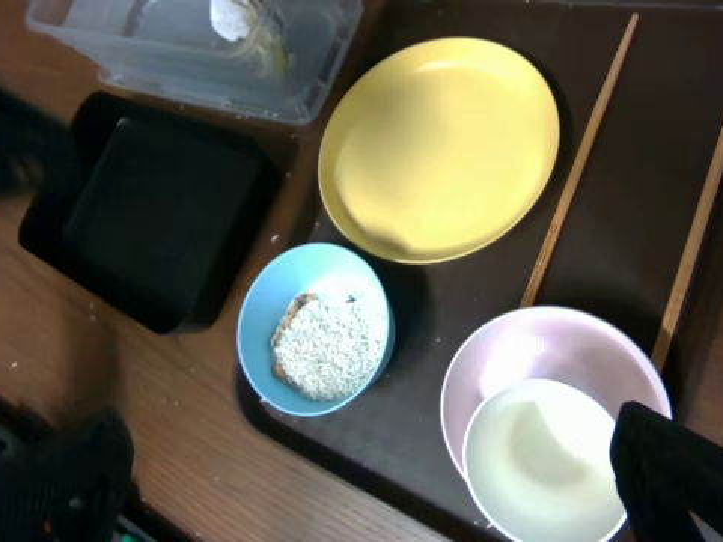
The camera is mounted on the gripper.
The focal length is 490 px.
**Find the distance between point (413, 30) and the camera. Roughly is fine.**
About 42 centimetres

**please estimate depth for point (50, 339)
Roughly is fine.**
About 51 centimetres

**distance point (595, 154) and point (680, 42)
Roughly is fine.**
About 9 centimetres

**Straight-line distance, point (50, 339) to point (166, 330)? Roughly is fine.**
About 17 centimetres

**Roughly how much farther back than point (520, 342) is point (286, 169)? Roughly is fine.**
About 14 centimetres

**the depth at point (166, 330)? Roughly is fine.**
About 44 centimetres

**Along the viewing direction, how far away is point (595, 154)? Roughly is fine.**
About 33 centimetres

